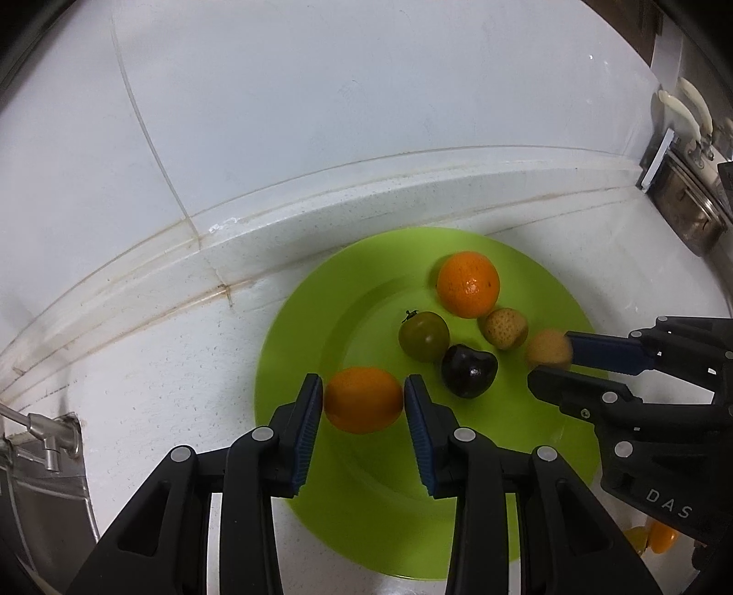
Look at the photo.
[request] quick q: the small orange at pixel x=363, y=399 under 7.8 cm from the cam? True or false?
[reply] false
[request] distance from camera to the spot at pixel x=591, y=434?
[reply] The camera is separated from the spot at pixel x=591, y=434 by 11.5 cm.
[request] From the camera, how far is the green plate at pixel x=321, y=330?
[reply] The distance from the camera to the green plate at pixel x=321, y=330 is 16.0 cm.
